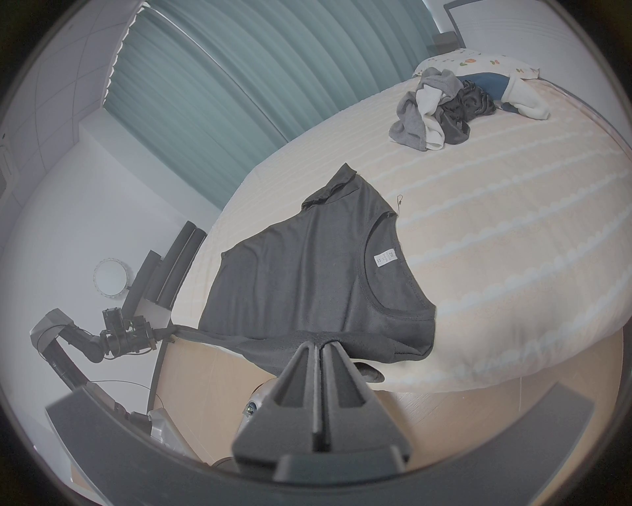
- Find the distance between the spot at (269, 115) and the camera.
A. 510.1 cm
B. 260.3 cm
C. 132.8 cm
- C
- I'd like the distance from the camera to the spot at (274, 195).
A. 21.3 cm
B. 67.9 cm
C. 121.3 cm
D. 38.0 cm
- B
- What's the spatial distance between the spot at (269, 115) and the spot at (257, 395)?
A. 63.5 cm
B. 198.8 cm
C. 92.9 cm
D. 135.9 cm
- B
- From this vantage point, how far off is the spot at (257, 395)?
A. 30.3 cm
B. 42.9 cm
- B
